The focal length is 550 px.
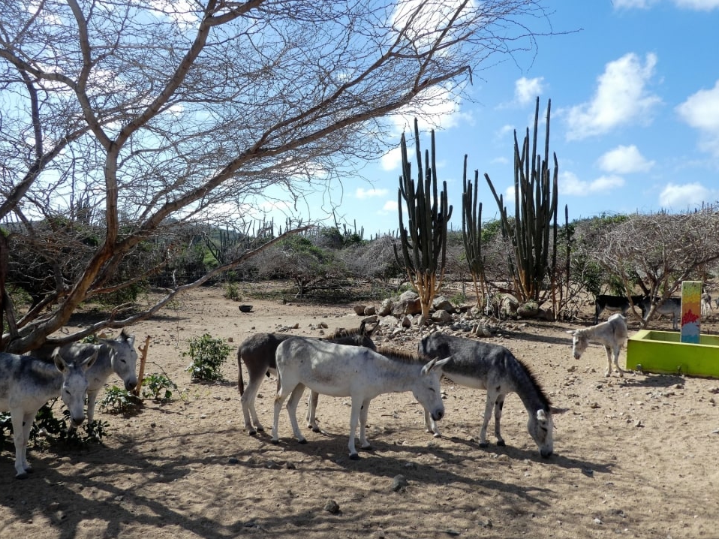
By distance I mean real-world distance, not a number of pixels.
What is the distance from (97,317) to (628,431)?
15.3 metres

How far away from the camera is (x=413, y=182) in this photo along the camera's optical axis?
1667 cm

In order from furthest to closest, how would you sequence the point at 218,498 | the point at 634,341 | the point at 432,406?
the point at 634,341
the point at 432,406
the point at 218,498

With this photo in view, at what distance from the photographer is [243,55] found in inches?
202

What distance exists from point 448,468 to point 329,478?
4.25ft

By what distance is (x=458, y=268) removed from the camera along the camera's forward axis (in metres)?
22.9

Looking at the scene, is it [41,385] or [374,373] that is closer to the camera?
[41,385]

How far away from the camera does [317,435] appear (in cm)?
695

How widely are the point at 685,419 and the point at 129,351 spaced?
7.28 m

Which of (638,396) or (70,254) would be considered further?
(638,396)

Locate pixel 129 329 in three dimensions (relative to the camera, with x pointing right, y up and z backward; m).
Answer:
(-6.49, -1.70, -15.58)

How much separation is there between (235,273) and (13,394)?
27.0m

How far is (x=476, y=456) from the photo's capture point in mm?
6294

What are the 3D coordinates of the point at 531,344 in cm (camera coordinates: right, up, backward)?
(415, -182, -1332)

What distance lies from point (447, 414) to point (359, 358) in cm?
244

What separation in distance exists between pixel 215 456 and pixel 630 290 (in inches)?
548

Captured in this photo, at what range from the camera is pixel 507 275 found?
68.4 ft

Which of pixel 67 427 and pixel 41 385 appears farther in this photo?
pixel 67 427

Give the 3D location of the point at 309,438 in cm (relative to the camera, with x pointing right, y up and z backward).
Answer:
(-61, -208, -682)

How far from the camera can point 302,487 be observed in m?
5.34

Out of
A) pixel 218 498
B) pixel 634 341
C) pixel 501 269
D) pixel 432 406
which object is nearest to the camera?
pixel 218 498

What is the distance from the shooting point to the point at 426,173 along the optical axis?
1681 centimetres

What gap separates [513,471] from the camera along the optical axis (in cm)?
584
